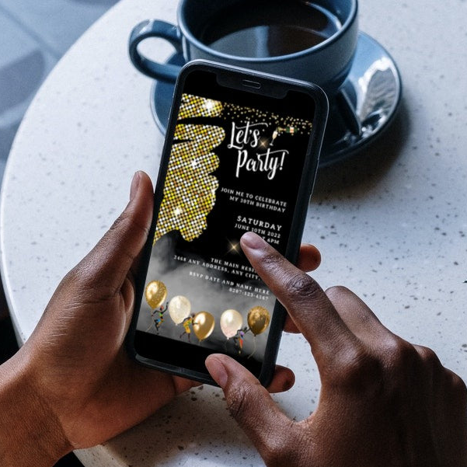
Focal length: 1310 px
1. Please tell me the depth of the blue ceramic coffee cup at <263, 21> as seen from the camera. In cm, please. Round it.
69 cm
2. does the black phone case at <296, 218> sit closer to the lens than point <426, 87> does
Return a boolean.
True
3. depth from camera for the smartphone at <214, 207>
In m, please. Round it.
0.61 m
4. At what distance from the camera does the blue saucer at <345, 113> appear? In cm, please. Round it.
68 cm
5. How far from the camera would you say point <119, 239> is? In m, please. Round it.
0.60 m
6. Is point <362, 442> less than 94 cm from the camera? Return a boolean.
True
